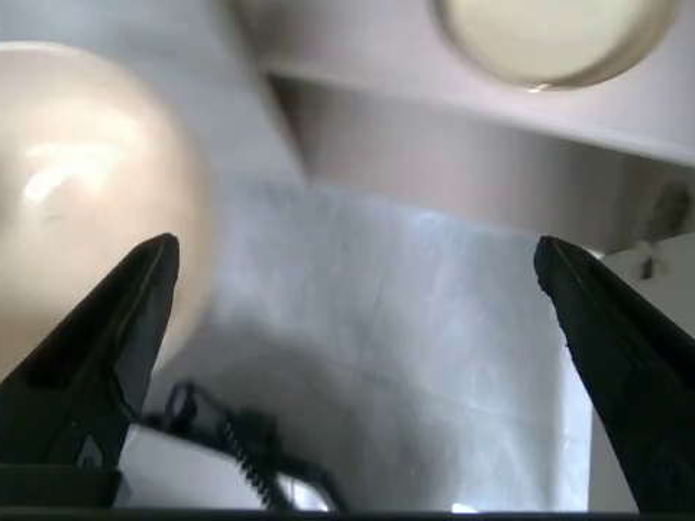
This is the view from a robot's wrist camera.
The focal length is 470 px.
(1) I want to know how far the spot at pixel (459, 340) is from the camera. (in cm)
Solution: 70.1
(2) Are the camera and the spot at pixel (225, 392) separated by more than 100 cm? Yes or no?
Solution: No
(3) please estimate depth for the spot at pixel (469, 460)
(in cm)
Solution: 67.9
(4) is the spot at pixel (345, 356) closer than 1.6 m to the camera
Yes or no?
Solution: Yes
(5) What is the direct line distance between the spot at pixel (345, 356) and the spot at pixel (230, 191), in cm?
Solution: 31.9
